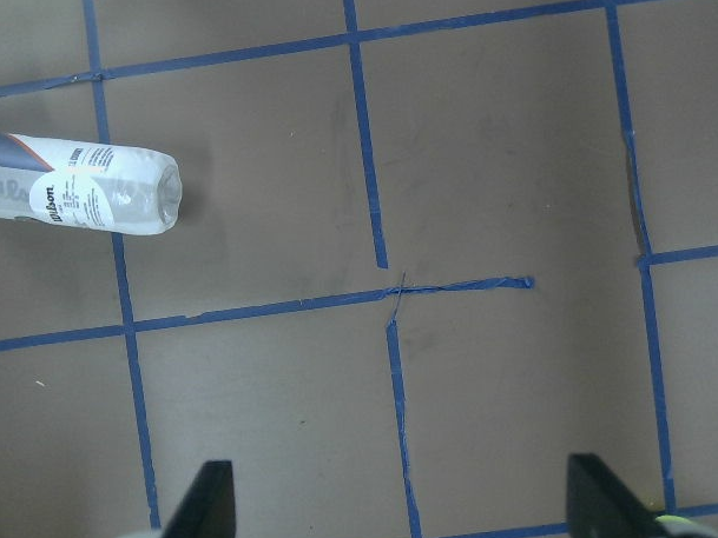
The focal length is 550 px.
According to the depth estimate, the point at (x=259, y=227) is 51.1cm from the camera.
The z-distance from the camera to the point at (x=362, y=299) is 51.1cm.
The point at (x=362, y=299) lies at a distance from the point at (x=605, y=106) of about 28.4cm.
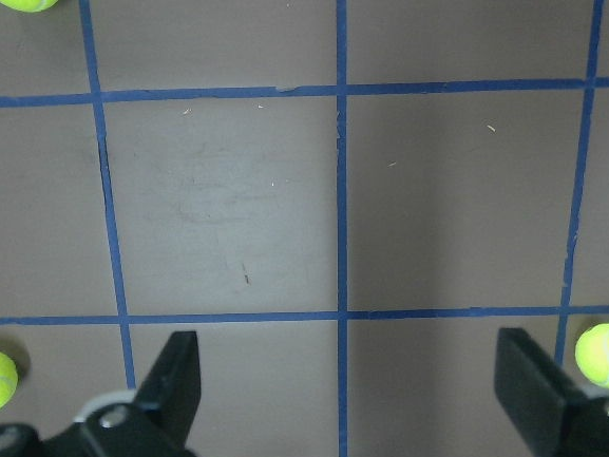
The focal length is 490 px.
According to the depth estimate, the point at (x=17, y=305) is 54.4cm from the camera.
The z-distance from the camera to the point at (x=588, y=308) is 53.0cm.
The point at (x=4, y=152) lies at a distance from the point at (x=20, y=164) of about 1.9cm.
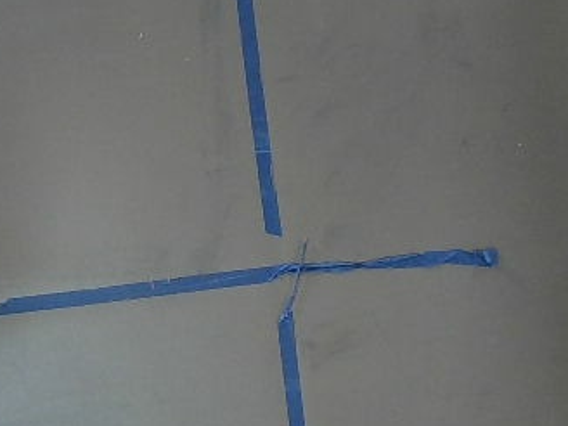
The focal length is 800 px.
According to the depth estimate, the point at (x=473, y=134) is 51.3cm from the camera.
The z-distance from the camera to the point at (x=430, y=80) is 51.2cm.
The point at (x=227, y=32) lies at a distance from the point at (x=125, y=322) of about 19.4cm.
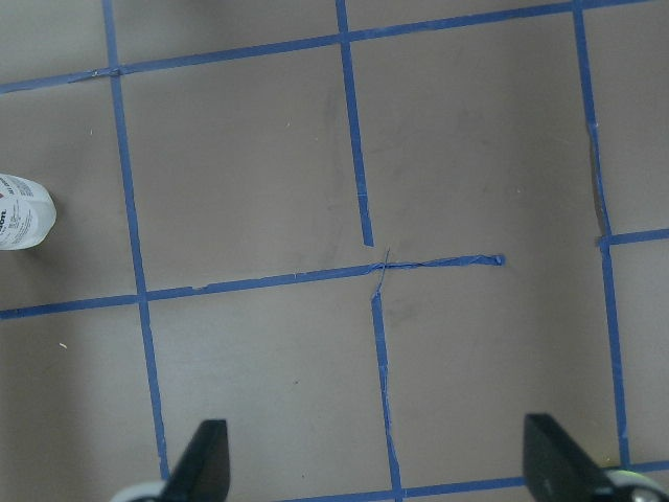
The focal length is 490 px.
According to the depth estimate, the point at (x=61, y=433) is 52.5cm from the camera.
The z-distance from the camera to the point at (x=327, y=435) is 51.4cm.
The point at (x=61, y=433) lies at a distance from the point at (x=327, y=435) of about 29.0cm.
